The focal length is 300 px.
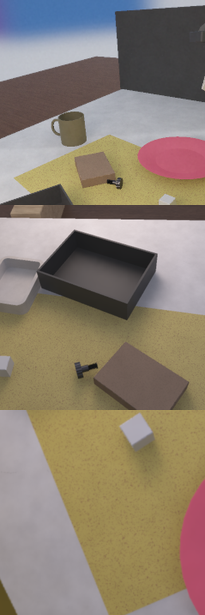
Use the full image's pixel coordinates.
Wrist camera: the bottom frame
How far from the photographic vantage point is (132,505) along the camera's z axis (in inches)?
14.08

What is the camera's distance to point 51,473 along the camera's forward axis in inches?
15.23

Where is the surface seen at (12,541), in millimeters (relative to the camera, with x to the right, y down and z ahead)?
(-109, 36, 394)

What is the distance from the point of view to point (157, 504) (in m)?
0.350

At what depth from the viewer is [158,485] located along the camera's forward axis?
35.1 cm

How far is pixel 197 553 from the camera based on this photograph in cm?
32.1

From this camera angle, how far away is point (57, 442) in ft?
1.268

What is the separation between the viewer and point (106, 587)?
1.181ft

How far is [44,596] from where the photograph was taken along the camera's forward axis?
38.0 cm

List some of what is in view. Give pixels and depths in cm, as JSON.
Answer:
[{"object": "block", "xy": [137, 431], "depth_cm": 33.3}]

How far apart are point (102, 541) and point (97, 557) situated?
0.020 metres

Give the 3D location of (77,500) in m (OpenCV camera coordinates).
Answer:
(-0.030, -0.015, 0.376)
